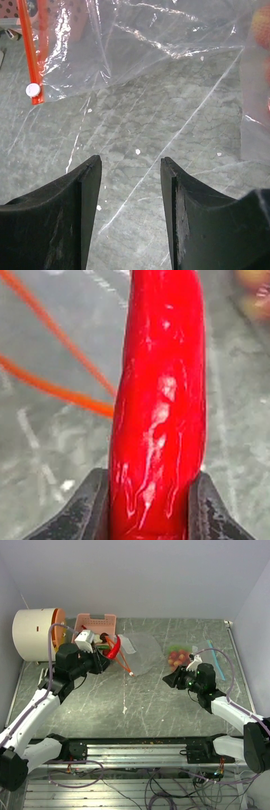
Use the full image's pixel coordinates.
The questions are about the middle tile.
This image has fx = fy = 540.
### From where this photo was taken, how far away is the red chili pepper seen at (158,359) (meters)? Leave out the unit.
0.134

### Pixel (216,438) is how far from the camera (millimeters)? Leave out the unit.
449

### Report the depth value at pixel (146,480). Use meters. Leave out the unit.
0.124

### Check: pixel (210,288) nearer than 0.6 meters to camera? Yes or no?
yes

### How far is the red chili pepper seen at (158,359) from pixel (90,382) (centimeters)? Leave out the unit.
28.8

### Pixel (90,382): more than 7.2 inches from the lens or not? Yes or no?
yes

